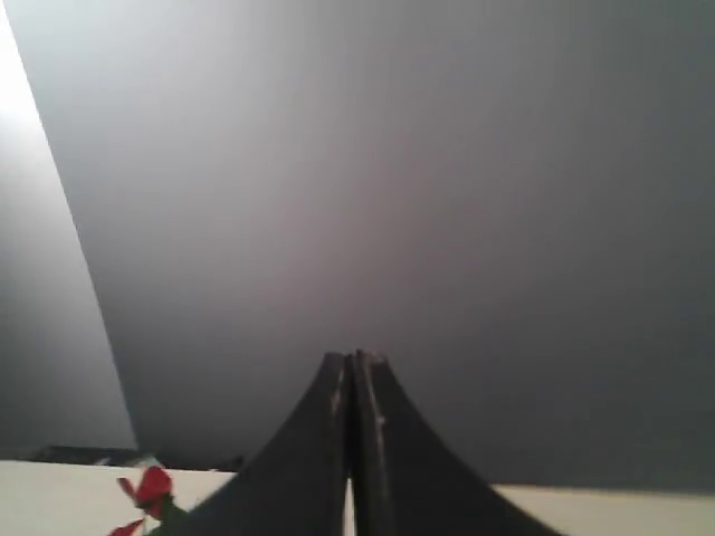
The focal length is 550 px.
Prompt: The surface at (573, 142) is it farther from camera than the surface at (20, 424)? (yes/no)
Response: No

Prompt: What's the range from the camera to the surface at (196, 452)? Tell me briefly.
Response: 44.9 in.

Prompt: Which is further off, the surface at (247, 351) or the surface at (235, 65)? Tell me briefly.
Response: The surface at (247, 351), I'd say.

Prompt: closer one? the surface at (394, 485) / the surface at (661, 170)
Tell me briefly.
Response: The surface at (394, 485) is the nearer one.

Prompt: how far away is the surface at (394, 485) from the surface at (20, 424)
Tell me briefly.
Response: roughly 57.4 in

